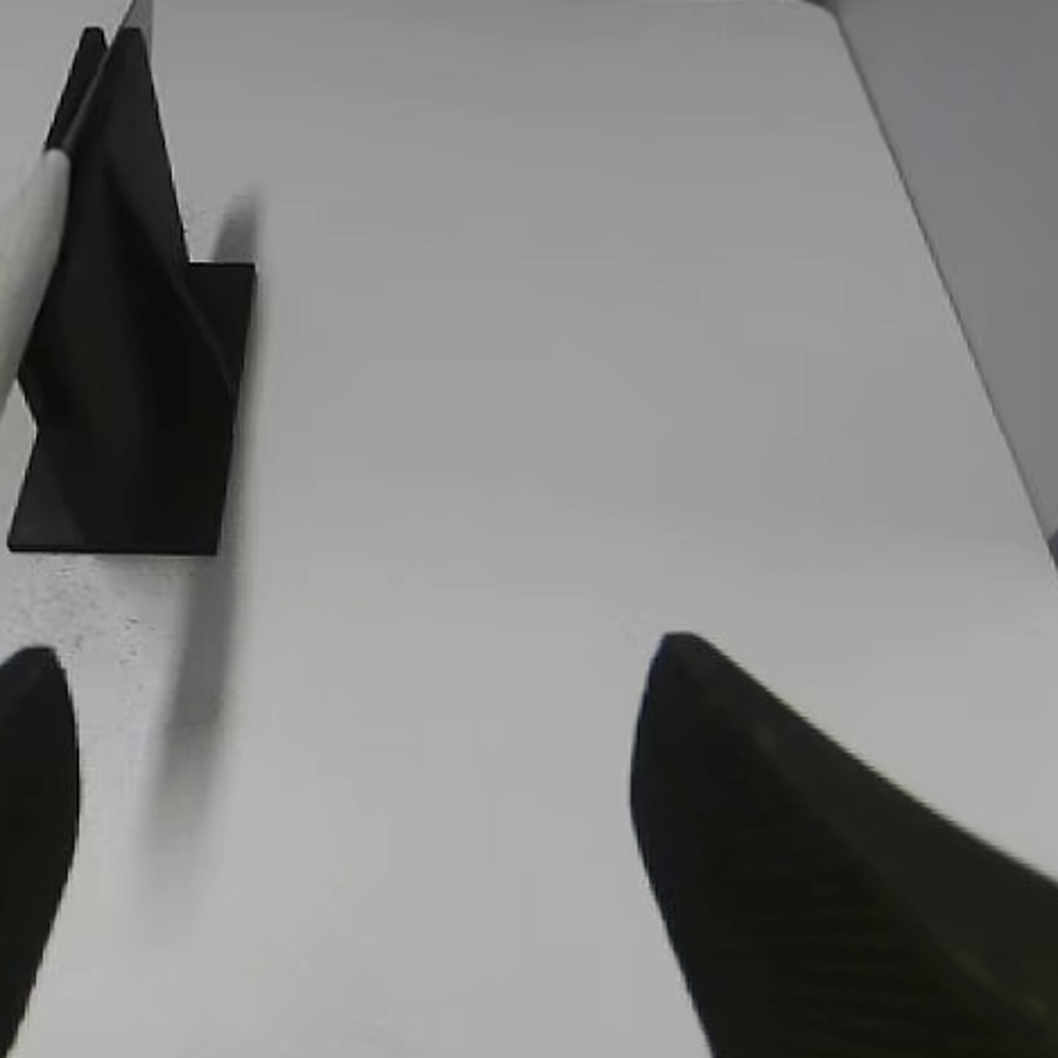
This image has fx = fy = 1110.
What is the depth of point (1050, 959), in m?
0.066
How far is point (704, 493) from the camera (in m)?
0.420
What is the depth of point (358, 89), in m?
0.576
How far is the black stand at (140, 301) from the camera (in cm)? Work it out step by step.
Real size ≈ 16.9 cm
Edge pixels: (109, 553), (162, 131)
Size in the image = √((162 - 109)² + (553 - 131)²) = 425 px
Depth = focal length × real size / size in the image = 1110 × 16.9 / 425 = 44.1 cm
